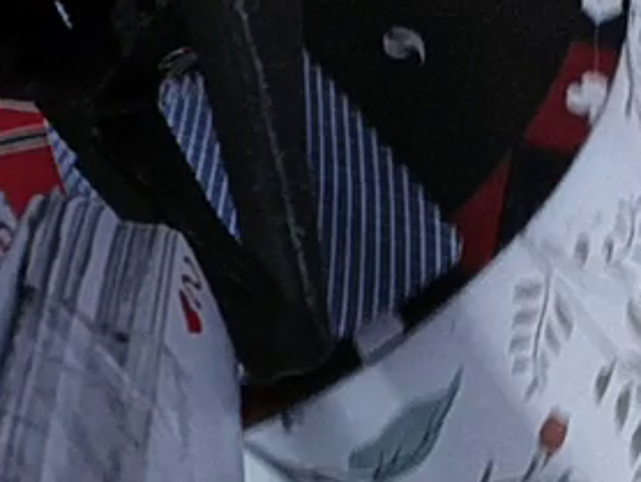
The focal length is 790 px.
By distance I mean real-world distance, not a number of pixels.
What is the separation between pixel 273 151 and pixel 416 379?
0.078m

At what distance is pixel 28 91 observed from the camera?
0.148 metres

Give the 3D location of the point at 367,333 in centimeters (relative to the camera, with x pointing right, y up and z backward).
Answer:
(1.1, -2.0, -17.4)

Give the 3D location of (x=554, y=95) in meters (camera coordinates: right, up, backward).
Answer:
(0.065, 0.041, -0.210)

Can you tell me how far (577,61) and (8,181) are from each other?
0.164 meters

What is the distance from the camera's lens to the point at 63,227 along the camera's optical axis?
0.085 meters

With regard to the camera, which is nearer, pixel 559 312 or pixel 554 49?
pixel 559 312

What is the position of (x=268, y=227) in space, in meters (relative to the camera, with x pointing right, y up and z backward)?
(-0.008, 0.002, -0.114)

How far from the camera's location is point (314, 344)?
116mm

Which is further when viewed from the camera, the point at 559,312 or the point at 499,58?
the point at 499,58

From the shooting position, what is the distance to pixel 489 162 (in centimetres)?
19.8

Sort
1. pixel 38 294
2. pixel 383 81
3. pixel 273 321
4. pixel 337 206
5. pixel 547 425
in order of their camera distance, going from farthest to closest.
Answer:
pixel 383 81, pixel 337 206, pixel 547 425, pixel 273 321, pixel 38 294

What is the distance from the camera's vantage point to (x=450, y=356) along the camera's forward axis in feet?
0.566

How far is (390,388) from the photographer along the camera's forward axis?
16.9 centimetres

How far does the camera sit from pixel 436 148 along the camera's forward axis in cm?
20.1

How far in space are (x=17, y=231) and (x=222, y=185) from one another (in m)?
0.109

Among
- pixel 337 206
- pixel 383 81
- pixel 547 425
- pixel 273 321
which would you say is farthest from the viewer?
pixel 383 81

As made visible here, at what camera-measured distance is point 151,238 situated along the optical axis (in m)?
0.093

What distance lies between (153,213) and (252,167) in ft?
0.085

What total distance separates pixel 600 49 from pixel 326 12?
8.2 cm

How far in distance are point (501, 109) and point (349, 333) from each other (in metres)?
0.078

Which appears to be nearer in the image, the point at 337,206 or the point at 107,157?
the point at 107,157

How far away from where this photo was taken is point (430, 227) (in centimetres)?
18.6
